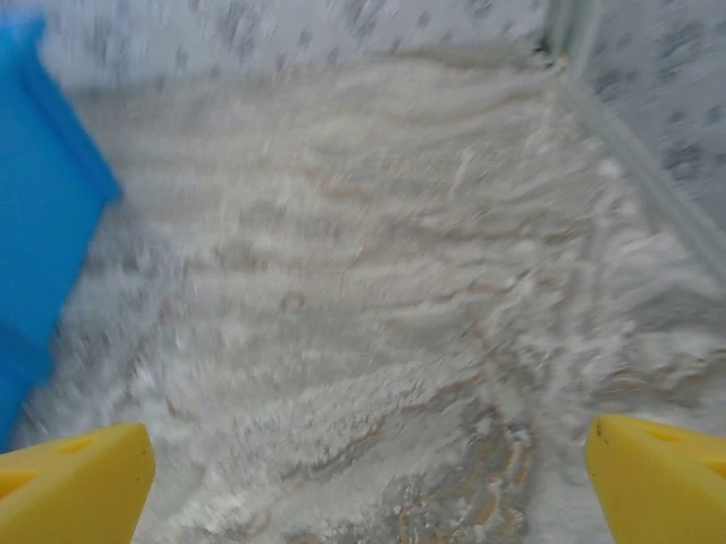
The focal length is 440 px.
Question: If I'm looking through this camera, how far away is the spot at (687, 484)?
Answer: It's about 6.6 cm away.

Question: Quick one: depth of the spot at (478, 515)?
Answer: 18.3 cm from the camera.

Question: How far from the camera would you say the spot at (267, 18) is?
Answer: Around 39.7 cm.

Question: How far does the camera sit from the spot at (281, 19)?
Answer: Somewhere near 40.0 cm.

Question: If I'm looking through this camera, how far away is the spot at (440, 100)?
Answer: I'd estimate 36.5 cm.

